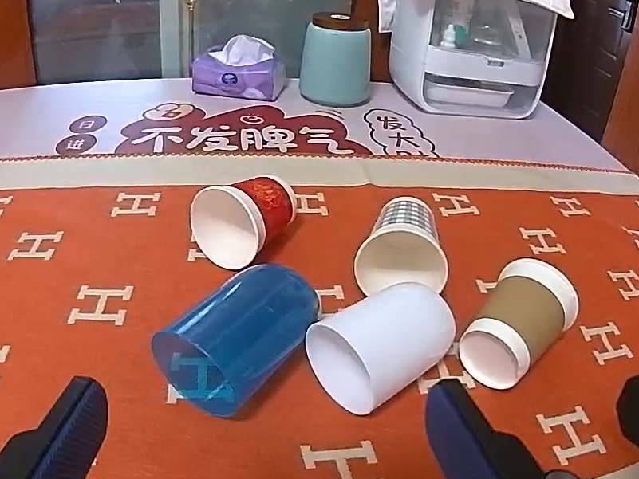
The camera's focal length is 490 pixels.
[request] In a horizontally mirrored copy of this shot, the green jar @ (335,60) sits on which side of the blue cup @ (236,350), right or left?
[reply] Left.
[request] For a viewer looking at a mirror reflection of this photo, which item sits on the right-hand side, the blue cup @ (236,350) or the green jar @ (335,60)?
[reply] The blue cup.
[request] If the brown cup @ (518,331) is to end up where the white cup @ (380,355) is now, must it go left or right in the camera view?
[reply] Left.
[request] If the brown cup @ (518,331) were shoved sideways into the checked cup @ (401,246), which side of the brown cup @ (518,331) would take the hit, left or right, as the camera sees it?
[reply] Left.
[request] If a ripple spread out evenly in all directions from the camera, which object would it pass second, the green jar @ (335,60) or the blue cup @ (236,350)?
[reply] The green jar.
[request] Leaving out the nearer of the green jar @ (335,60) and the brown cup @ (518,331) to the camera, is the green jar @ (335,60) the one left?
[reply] Yes.
